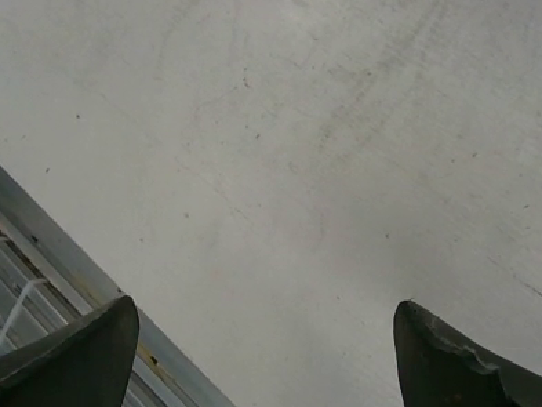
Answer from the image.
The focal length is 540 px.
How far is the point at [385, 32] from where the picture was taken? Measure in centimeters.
29.1

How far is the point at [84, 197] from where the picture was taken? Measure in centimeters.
37.6

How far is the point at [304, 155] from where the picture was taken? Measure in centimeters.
30.5

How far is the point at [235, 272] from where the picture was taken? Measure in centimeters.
31.9

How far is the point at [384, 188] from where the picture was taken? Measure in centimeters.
28.4

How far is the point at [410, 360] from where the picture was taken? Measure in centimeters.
12.7

